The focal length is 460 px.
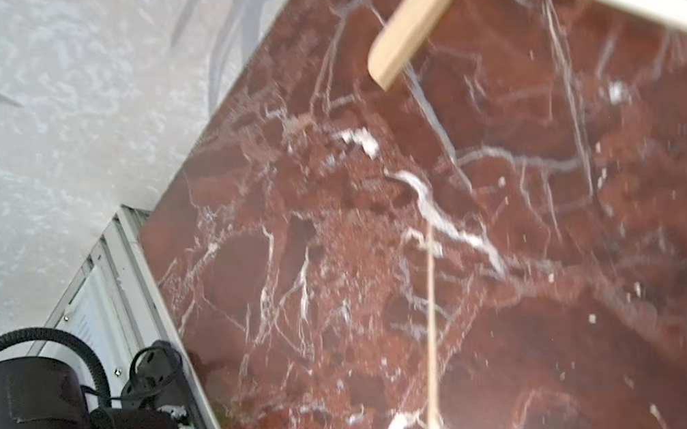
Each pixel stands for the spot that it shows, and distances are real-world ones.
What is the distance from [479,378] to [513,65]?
19.3 centimetres

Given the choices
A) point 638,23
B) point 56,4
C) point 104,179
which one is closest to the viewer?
point 638,23

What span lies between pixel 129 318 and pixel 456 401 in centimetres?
38.7

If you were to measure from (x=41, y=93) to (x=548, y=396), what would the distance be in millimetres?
543

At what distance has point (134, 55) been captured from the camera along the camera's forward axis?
21.73 inches

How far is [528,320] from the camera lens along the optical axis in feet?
0.774

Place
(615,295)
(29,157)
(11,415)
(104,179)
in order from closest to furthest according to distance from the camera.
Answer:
(615,295), (11,415), (29,157), (104,179)

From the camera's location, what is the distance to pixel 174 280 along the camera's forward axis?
483 millimetres

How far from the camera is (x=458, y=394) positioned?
0.248 metres

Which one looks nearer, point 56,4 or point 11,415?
point 11,415

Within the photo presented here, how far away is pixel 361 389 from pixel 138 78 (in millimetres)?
425

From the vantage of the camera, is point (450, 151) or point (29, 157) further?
point (29, 157)

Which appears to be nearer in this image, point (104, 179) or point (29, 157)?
point (29, 157)

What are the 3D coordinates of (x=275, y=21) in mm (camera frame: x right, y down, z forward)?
(-64, -183, 526)

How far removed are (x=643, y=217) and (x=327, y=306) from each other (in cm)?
21.5

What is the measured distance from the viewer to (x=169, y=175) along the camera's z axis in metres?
0.626

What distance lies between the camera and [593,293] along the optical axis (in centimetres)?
21.8

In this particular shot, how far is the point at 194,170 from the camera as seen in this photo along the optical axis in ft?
1.742

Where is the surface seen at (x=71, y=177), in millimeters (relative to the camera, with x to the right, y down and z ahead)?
(-291, -32, 578)

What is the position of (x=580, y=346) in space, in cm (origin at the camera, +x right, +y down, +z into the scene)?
(12.1, 6.3, 21.3)

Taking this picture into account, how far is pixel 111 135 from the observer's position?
0.578 metres

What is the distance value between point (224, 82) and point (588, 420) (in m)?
0.534

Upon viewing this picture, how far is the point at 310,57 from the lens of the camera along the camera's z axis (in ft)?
1.516
